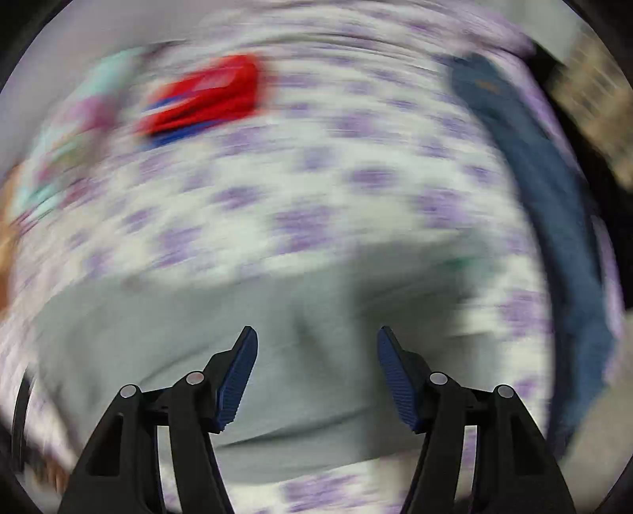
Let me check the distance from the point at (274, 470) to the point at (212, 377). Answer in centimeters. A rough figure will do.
~19 cm
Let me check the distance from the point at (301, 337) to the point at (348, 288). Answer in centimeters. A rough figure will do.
~6 cm
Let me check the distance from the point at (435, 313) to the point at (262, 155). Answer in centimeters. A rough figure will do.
~26 cm
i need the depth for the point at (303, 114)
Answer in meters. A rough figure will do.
~0.28 m
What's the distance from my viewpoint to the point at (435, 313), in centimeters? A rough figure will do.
~22 cm
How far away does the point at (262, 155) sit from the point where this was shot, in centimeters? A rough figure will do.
~27 cm
